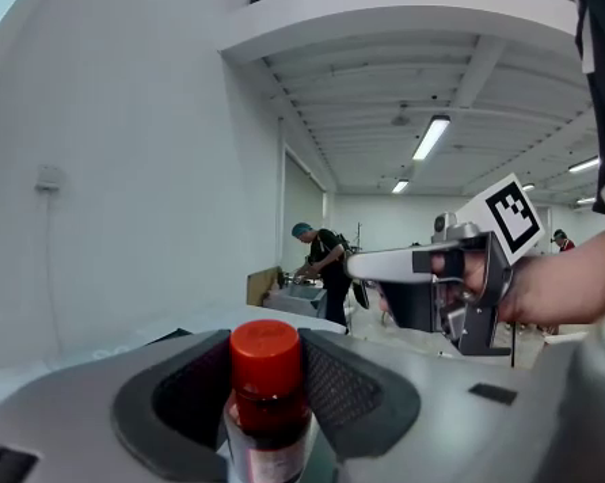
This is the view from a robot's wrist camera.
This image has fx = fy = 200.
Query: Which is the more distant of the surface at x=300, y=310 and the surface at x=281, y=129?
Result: surface at x=281, y=129
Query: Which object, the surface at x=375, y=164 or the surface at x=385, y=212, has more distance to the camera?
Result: surface at x=385, y=212
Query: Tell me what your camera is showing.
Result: A bottle with a red cap is held between the dark jaws of a gripper, with a white-walled room and people in the background.
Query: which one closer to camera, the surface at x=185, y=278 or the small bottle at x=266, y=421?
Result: small bottle at x=266, y=421
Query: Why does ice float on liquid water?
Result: Ice is less dense than liquid water because its molecules spread out as it freezes.
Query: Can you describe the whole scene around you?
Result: I'm in a bright room with white walls and long ceiling lights, and a red-capped bottle is between the gripper jaws in front of me. On the right, a hand holds another gripper-like device with a black and white square marker on it. Further back, a person in dark clothes and a blue-green head covering leans over a sink-like basin.
